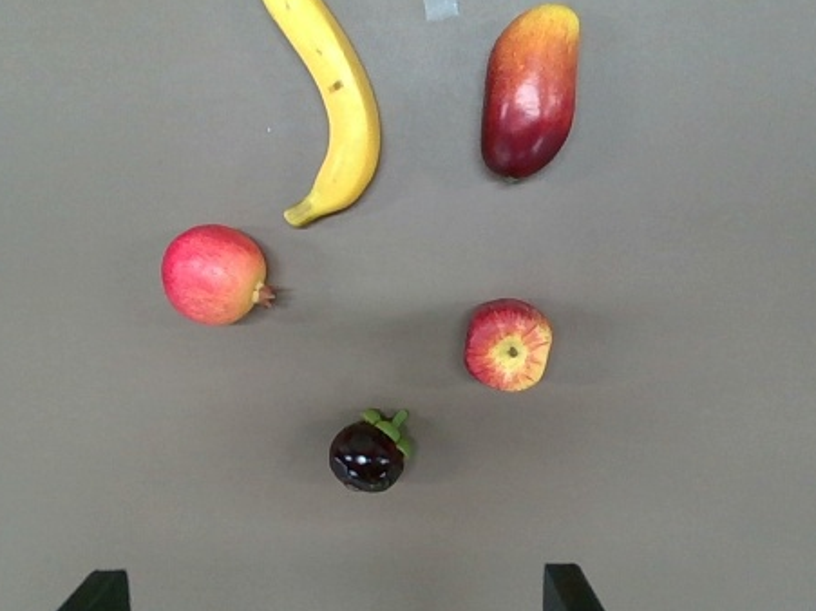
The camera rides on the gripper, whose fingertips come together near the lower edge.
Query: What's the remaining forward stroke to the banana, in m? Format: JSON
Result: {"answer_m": 0.351}
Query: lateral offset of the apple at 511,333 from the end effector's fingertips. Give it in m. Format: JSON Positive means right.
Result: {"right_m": 0.101}
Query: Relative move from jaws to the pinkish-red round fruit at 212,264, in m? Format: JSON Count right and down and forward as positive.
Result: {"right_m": -0.117, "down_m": -0.071, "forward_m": 0.355}
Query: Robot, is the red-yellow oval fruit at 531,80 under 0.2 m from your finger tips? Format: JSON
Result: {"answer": false}
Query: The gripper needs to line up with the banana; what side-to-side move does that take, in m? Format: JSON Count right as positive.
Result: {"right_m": -0.050}
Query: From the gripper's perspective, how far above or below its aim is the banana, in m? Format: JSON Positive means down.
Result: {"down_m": -0.248}
